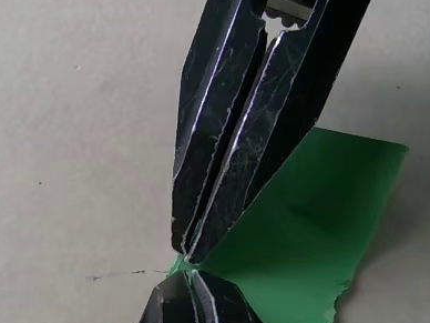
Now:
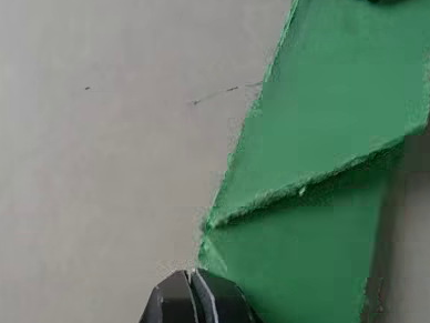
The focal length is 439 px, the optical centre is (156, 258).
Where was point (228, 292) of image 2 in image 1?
on the gripper
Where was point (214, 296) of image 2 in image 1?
on the gripper
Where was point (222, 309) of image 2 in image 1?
on the gripper
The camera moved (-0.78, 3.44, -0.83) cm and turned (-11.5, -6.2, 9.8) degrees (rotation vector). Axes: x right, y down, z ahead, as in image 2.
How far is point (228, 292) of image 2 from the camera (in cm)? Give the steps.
Same point in image 1: it moves with the camera, so can't triangulate
Depth ~ 7.7 cm
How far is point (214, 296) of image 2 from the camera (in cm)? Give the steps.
Same point in image 1: it moves with the camera, so can't triangulate
Depth ~ 7.5 cm
